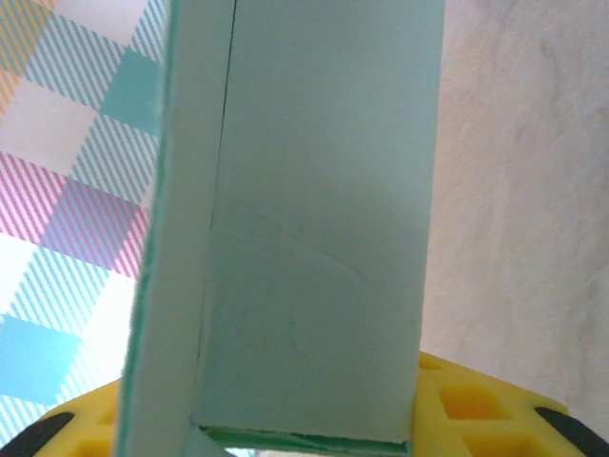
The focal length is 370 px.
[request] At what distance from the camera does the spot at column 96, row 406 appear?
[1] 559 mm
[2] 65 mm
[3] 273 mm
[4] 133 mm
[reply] [2]
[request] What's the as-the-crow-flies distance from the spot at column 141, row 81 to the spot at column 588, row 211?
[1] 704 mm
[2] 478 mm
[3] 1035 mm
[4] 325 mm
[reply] [2]
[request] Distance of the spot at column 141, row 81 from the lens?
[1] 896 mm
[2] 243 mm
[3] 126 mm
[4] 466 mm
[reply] [4]
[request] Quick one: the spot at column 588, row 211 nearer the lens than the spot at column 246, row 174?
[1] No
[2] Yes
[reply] [1]
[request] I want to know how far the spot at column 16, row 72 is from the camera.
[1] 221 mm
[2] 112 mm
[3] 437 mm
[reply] [3]
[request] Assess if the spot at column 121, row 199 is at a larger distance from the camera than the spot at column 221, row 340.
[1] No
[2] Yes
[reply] [2]
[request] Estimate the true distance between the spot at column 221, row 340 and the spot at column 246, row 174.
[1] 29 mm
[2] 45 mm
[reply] [1]
